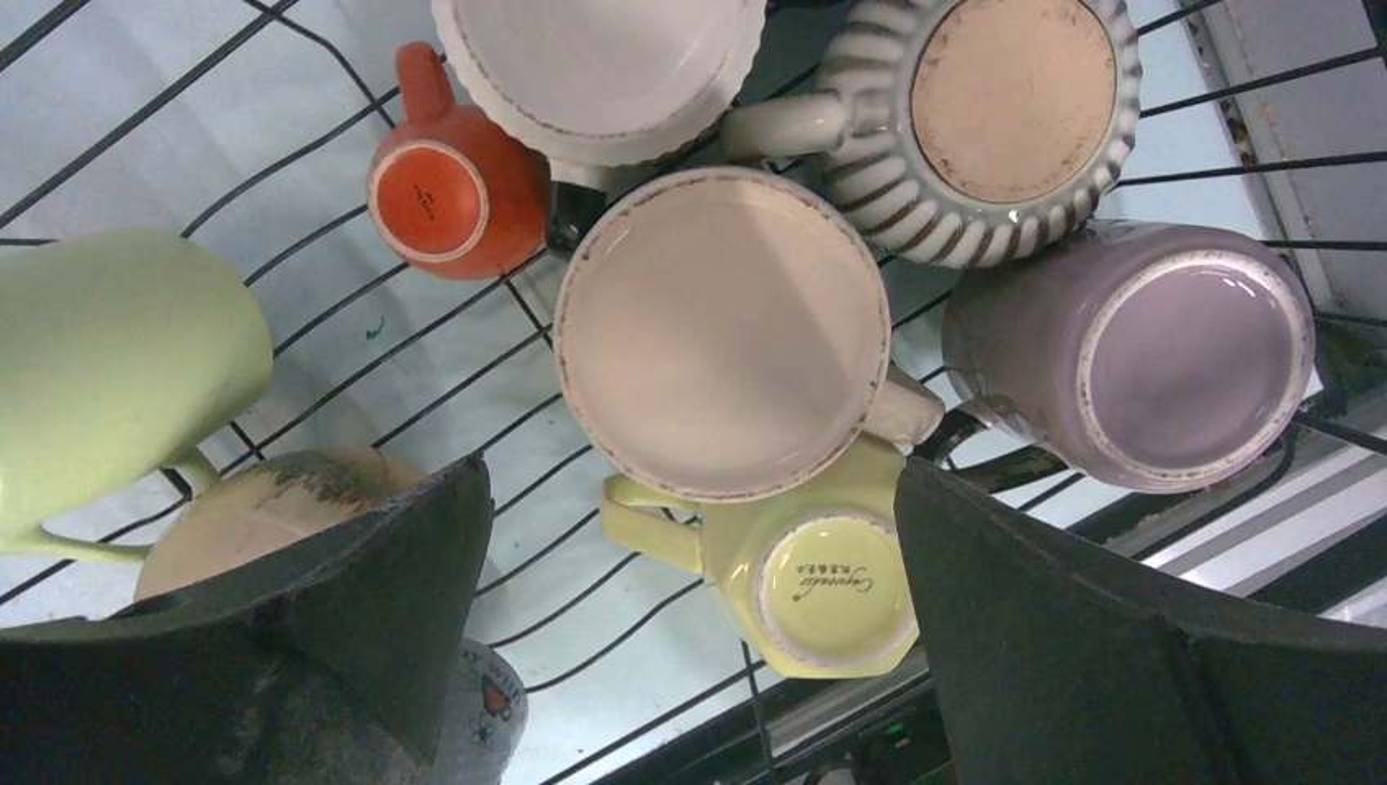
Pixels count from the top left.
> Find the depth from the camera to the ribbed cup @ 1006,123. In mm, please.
Estimated at 200 millimetres.
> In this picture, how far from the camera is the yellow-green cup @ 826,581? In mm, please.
I'd say 196 millimetres.
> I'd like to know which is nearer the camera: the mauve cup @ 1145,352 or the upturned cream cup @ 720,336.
The upturned cream cup sits closer.
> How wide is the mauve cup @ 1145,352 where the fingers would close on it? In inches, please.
Close to 3.2 inches.
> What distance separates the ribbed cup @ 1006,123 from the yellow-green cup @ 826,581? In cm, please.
About 14.0 centimetres.
